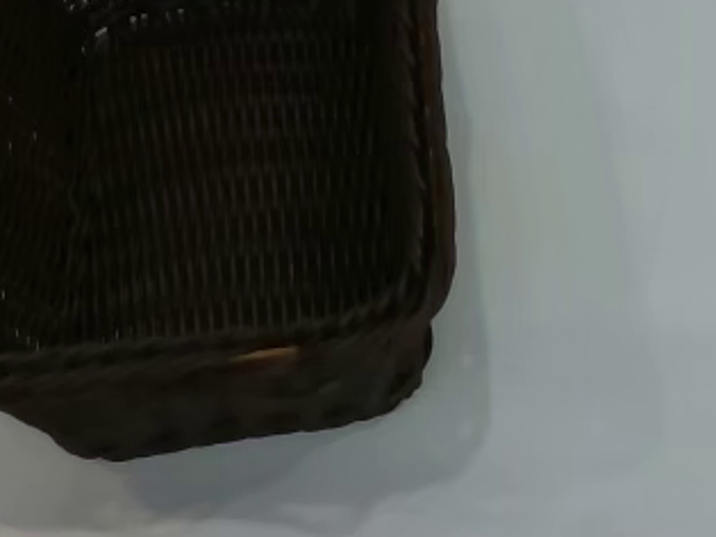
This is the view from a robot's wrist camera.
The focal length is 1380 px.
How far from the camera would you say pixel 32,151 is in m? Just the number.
0.588
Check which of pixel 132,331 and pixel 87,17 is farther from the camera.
pixel 87,17
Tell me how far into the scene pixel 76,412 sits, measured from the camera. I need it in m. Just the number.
0.487
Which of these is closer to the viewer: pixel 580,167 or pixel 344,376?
pixel 344,376
